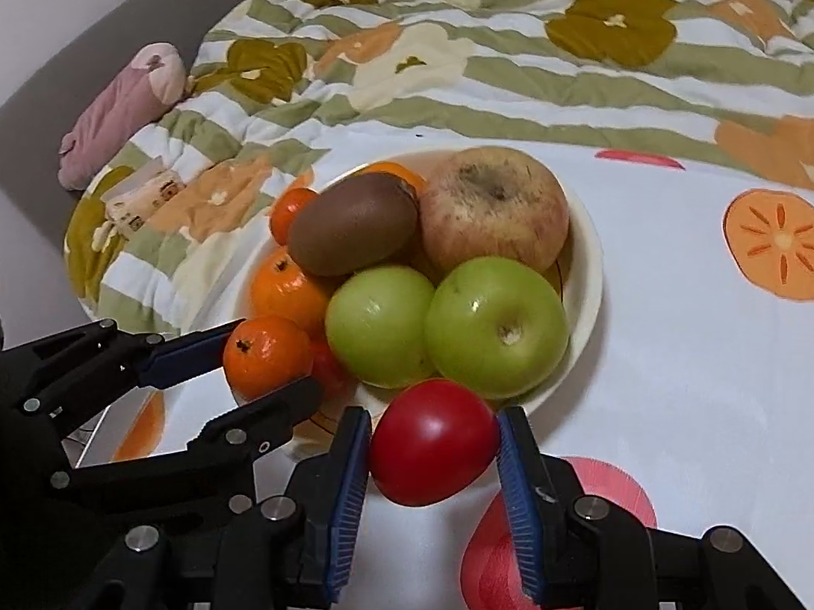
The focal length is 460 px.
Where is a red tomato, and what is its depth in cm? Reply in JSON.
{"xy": [432, 440], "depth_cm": 10.7}
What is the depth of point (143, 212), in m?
0.710
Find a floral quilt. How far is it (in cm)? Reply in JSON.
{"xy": [578, 69], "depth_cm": 66.3}
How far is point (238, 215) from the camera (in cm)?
70.1
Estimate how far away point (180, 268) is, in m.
0.655
